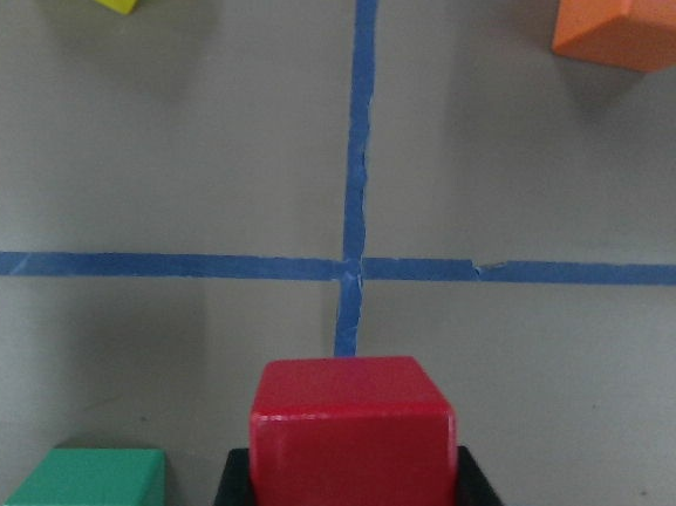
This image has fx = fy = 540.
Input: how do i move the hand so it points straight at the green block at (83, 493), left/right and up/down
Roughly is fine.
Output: Left 93 mm; down 24 mm
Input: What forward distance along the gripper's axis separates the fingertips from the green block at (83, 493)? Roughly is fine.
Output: 35 mm
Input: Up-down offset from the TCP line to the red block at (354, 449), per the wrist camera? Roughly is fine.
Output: Up 22 mm
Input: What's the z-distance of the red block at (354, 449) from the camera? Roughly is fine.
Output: 126 mm
